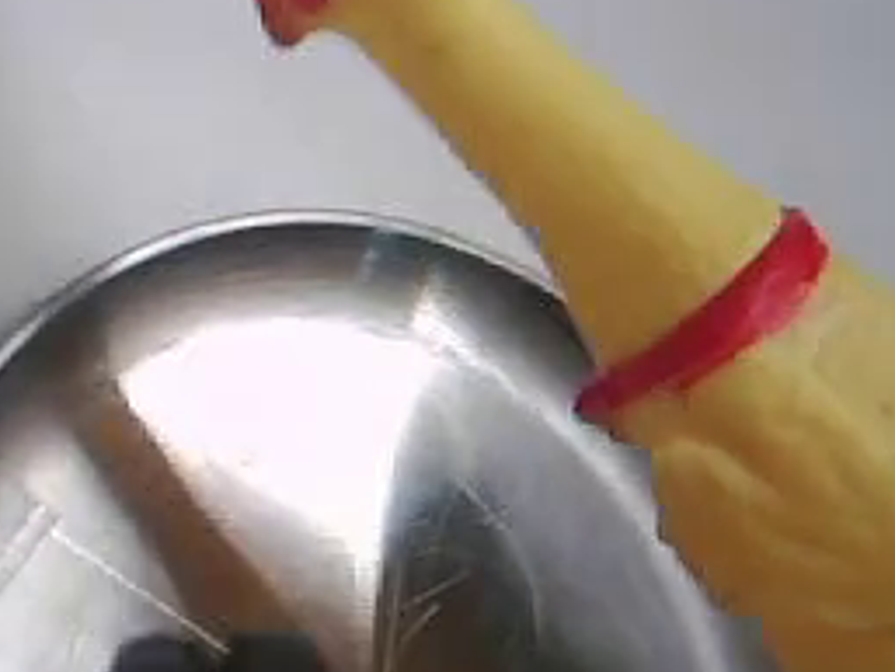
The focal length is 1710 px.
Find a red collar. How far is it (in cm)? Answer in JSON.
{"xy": [774, 283], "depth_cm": 22.9}
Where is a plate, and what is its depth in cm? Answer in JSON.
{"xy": [287, 423], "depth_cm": 40.1}
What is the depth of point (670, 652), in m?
0.43
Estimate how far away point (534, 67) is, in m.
0.25
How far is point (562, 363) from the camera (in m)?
0.43
